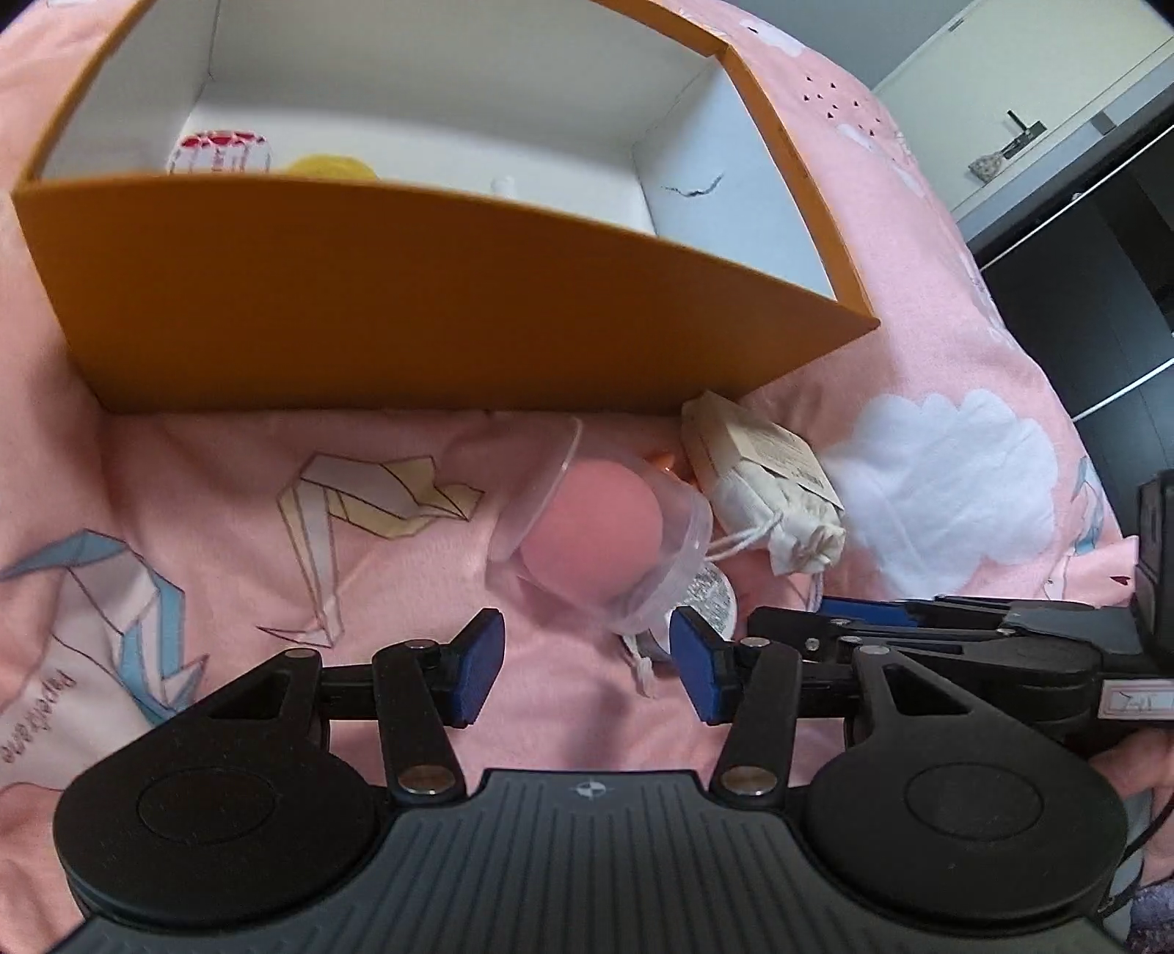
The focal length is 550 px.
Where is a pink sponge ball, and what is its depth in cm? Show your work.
Position in the image: (593, 544)
Opposite edges: (562, 596), (638, 475)
Span in pixels = sqrt((638 - 562)**2 + (596 - 475)**2) = 143 px
Actual span ~ 5.1 cm
Distance from the camera = focal length * actual span / span in pixels = 550 * 5.1 / 143 = 19.6 cm
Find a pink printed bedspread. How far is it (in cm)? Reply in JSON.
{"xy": [169, 551], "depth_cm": 14.0}
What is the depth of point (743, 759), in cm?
6.5
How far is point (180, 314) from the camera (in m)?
0.112
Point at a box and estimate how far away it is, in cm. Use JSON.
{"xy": [519, 170], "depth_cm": 28.2}
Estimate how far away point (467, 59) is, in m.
0.242
